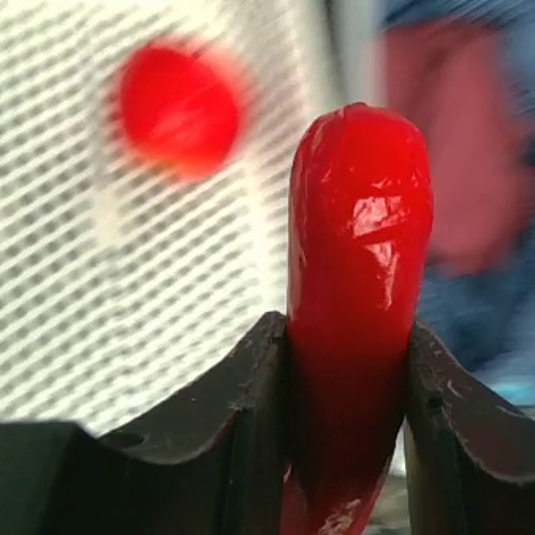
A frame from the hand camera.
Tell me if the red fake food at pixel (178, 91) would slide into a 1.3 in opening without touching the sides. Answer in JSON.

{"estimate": false}

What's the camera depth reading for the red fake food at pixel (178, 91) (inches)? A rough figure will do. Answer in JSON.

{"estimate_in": 14}

